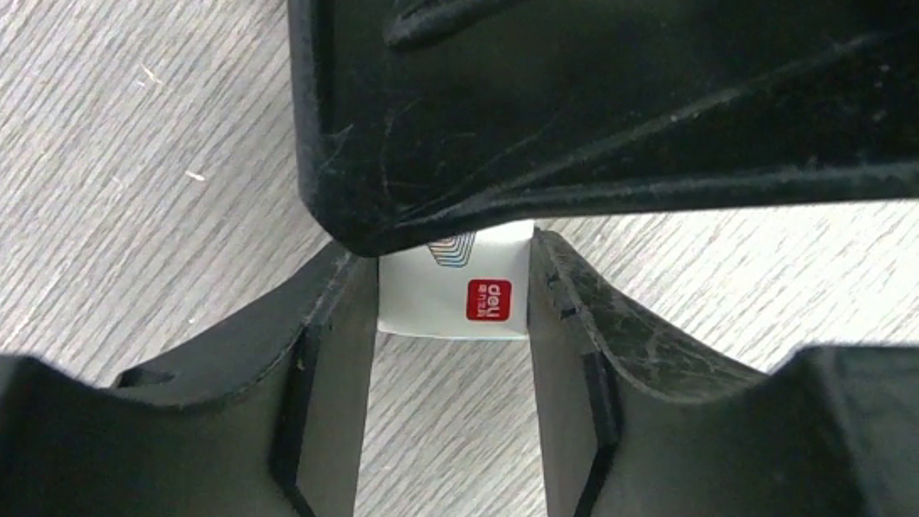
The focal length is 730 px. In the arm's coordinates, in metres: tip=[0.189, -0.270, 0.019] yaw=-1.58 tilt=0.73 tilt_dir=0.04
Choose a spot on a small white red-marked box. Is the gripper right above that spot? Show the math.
Small white red-marked box: at (450, 282)
Going straight down, the gripper lands at: (447, 242)
Gap right in the image ~ 0.001 m
Gap up in the image ~ -0.005 m
Image right, in the arm's axes = (cos(yaw), sin(yaw)) = (cos(-1.58), sin(-1.58)) = (-0.009, -1.000)
Image up, in the arm's axes = (-sin(yaw), cos(yaw)) = (1.000, -0.009)
Move = gap right * image right + gap up * image up = 0.001 * (-0.009, -1.000) + (-0.005) * (1.000, -0.009) = (-0.005, -0.001) m
New position = tip + move = (0.189, -0.270) + (-0.005, -0.001) = (0.184, -0.271) m
Length of the move = sqrt((-0.005)**2 + (-0.001)**2) = 0.005 m
Lined up (within 0.02 m)? 0.005 < 0.02, so yes
